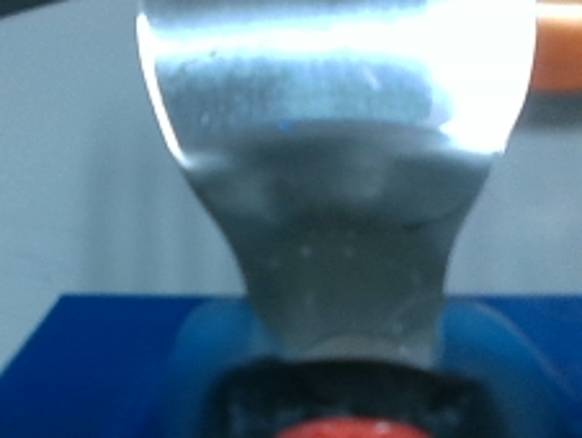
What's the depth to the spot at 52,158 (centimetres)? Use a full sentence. The distance between the lens and the spot at 52,158 is 22.4 centimetres.
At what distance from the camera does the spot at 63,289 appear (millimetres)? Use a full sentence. The distance between the lens and the spot at 63,289 is 195 millimetres.
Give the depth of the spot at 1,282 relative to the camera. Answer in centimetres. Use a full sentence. In this image, the depth of the spot at 1,282 is roughly 19.8 centimetres.
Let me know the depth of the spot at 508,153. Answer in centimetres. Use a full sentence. The spot at 508,153 is at a depth of 21.9 centimetres.
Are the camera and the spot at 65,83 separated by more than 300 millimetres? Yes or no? no
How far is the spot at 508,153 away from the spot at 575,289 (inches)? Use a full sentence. As the crow flies, the spot at 508,153 to the spot at 575,289 is 1.8 inches.
